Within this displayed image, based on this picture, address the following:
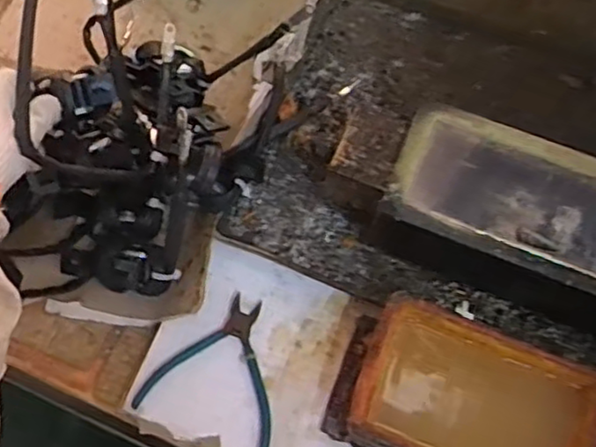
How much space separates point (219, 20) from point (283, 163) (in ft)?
0.727

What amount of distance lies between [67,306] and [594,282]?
495mm

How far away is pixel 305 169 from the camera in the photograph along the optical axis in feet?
2.410

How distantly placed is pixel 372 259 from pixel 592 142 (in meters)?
0.322

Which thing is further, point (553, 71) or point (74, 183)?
point (553, 71)

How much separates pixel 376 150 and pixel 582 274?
0.702 feet

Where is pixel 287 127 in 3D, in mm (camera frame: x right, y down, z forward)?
(-12, -99, 698)

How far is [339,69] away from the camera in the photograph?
800mm

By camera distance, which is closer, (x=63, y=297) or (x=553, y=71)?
(x=63, y=297)

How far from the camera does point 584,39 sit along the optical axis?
880 millimetres

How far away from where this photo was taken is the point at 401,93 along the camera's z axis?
0.796 metres

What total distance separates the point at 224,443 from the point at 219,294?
14.1 centimetres

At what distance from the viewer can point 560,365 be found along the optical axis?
60.4cm

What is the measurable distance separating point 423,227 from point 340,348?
0.454 ft

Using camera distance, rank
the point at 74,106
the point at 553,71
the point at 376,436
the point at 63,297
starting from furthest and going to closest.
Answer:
the point at 553,71 → the point at 63,297 → the point at 74,106 → the point at 376,436

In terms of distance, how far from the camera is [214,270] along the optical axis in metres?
0.661

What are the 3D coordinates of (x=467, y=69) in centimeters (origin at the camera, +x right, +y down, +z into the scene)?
(19.9, -18.2, 83.3)

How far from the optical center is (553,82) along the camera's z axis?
83.9 centimetres

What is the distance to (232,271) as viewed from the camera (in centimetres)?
66.6

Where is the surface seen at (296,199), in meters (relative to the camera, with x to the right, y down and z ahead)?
(-0.003, -0.025, 0.717)

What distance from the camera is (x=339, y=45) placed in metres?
0.816

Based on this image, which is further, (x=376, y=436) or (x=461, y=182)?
(x=461, y=182)

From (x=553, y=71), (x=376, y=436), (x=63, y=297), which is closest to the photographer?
(x=376, y=436)
